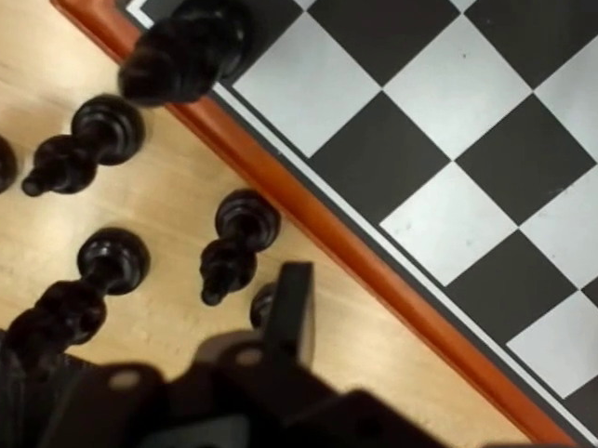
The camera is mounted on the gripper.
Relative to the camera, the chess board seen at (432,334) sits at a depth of 297mm.
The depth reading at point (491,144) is 253mm.
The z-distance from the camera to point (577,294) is 272mm.
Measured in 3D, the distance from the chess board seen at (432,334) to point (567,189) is 88mm.
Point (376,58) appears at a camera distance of 247mm.
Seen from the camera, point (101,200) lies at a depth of 310mm.
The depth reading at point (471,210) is 264mm.
